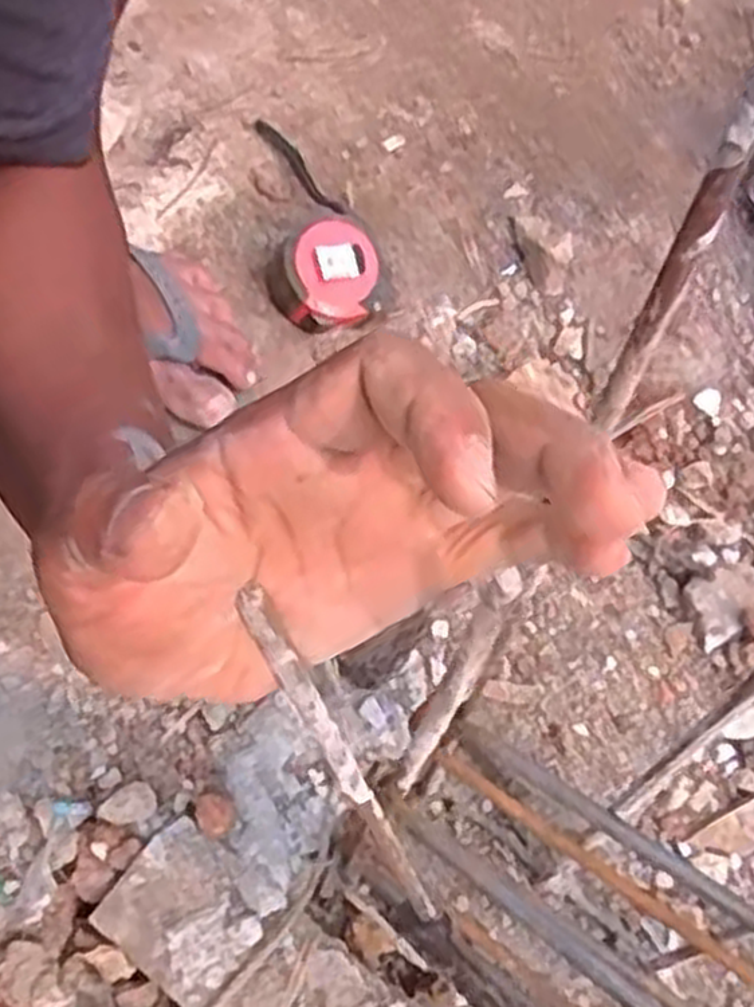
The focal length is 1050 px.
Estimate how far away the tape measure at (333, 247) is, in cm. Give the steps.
Opposite edges: (270, 123), (308, 332)
Physical size ~ 14.9 cm
Size in the image = sqrt((308 - 270)**2 + (332 - 123)**2) = 212 px
Depth = focal length * physical size / size in the image = 1050 * 14.9 / 212 = 73.8 cm
